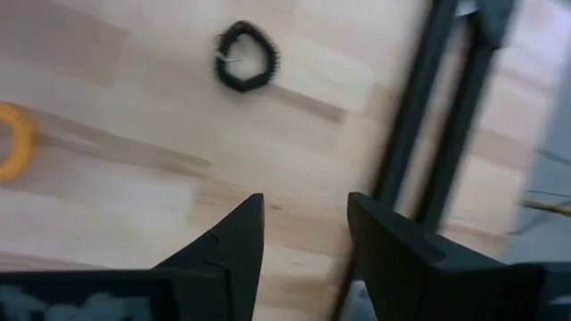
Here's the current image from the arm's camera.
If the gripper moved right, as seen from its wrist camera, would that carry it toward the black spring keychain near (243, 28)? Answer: no
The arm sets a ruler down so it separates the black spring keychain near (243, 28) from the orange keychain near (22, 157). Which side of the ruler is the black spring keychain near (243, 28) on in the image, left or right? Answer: right
